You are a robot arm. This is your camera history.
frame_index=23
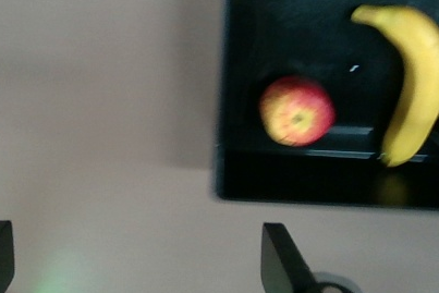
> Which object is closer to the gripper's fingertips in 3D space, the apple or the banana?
apple
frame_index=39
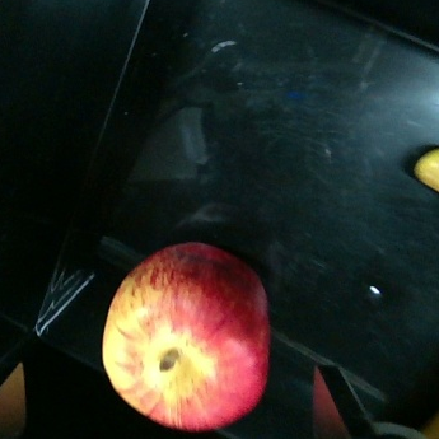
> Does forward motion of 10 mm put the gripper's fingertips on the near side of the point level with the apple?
yes
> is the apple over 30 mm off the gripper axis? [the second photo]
no
